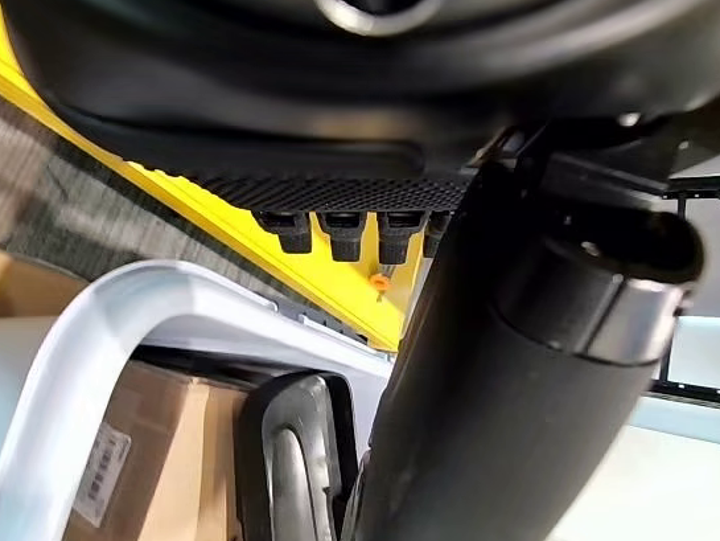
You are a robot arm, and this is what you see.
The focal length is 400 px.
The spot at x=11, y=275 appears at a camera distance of 39.4 cm.
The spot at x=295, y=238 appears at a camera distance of 15.6 cm.
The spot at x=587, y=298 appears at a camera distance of 6.5 cm.
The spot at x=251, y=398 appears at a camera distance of 35.8 cm.
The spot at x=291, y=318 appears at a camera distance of 26.6 cm.
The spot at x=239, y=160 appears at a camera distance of 6.9 cm.
